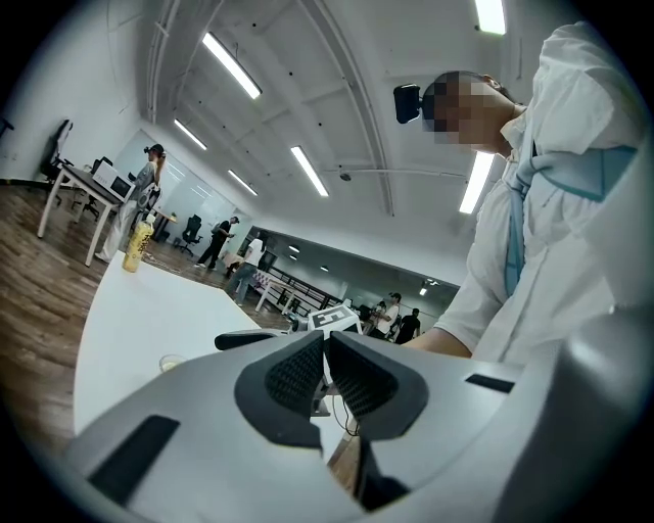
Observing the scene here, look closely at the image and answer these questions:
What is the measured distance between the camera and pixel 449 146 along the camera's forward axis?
5.098 feet

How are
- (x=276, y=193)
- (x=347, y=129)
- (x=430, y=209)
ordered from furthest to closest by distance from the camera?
(x=276, y=193), (x=430, y=209), (x=347, y=129)

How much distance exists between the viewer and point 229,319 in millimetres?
551

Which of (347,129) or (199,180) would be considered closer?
(347,129)

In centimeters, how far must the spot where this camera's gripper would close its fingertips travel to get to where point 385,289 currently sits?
488.1

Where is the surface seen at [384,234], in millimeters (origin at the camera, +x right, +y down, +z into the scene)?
(1396, -602, 3514)

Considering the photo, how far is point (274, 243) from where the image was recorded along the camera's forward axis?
610.3cm

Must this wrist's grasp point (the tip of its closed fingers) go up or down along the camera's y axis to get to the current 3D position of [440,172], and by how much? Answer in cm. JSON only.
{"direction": "up", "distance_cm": 148.6}

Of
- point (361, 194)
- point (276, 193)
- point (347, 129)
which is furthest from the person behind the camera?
point (276, 193)

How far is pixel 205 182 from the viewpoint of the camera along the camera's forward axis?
4.055 meters

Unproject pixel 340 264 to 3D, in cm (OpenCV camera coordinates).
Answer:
(49.9, 14.7, 516.2)

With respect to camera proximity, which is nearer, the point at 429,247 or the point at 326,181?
the point at 429,247

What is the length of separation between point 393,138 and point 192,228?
5.330m

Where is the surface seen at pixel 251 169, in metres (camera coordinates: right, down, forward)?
(-2.492, -3.062, 4.486)

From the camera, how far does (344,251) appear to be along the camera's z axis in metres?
3.863

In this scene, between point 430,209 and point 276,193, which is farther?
point 276,193

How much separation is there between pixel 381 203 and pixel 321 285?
10.502 ft

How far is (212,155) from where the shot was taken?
3914 mm

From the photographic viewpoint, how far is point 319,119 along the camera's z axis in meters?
2.194

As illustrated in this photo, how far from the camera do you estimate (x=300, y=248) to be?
5.796 meters

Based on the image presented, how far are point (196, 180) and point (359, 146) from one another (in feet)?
16.559

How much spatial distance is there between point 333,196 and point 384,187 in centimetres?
162.5

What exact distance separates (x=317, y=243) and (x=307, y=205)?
1504mm

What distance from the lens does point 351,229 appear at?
3.970 meters

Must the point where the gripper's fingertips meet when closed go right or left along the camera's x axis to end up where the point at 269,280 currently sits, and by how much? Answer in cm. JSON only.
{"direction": "left", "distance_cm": 114.9}

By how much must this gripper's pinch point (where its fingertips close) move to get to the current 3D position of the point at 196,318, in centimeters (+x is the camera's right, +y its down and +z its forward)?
(-44.1, 14.3, 30.1)

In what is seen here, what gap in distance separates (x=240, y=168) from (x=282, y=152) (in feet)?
7.582
